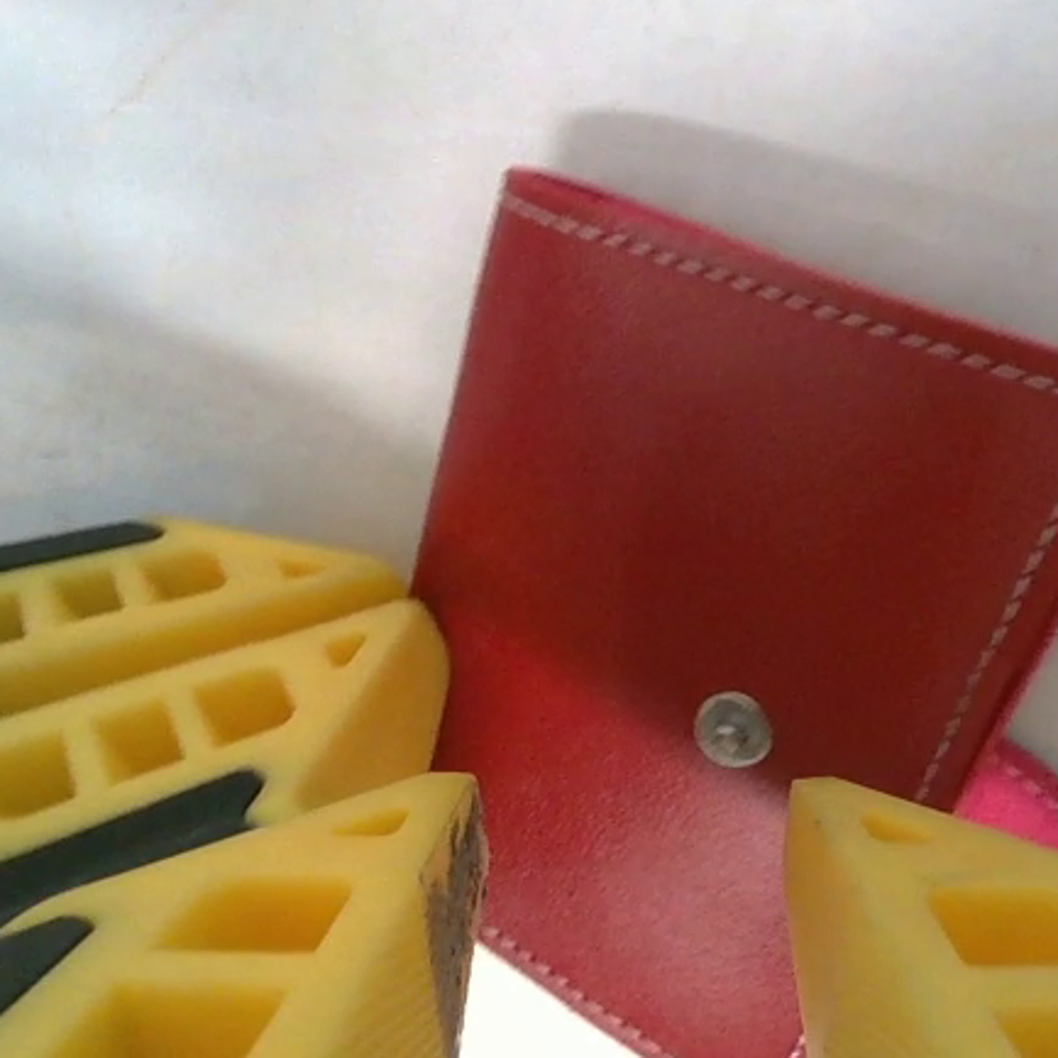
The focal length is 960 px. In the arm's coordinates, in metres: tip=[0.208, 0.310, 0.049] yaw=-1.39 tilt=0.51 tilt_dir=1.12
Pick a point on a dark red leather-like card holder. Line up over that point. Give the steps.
Dark red leather-like card holder: pixel (736, 470)
Spot straight below the gripper: (707, 734)
Offset right in the image ≈ 0.003 m
Offset up in the image ≈ 0.032 m
Image right, in the arm's axes = (cos(yaw), sin(yaw)) = (cos(-1.39), sin(-1.39)) = (0.180, -0.984)
Image up, in the arm's axes = (-sin(yaw), cos(yaw)) = (0.984, 0.180)
Move = offset right × image right + offset up × image up = 0.003 × (0.180, -0.984) + 0.032 × (0.984, 0.180) = (0.032, 0.003) m
New position = tip + move = (0.208, 0.310) + (0.032, 0.003) = (0.240, 0.313) m
Length of the move = √(0.032² + 0.003²) = 0.032 m
Lined up before moving (within 0.02 m)? 0.032 ≥ 0.02, so no
